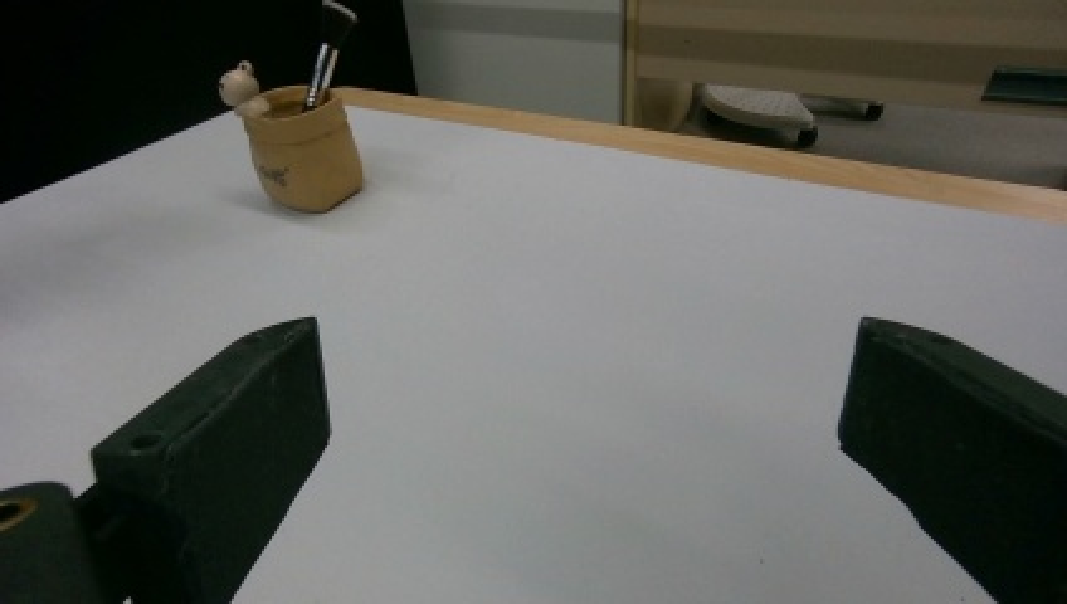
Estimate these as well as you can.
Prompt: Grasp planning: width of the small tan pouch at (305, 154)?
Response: 7.7 centimeters

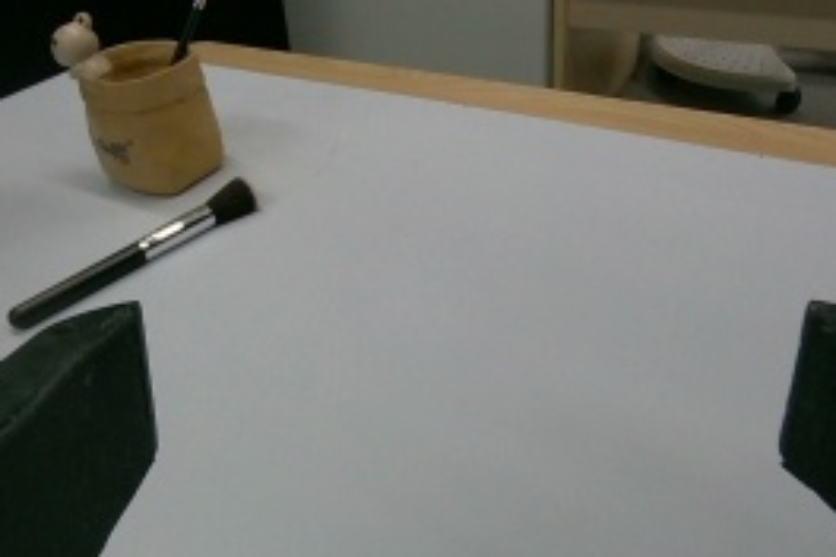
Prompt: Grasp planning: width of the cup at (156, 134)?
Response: 7.5 centimeters

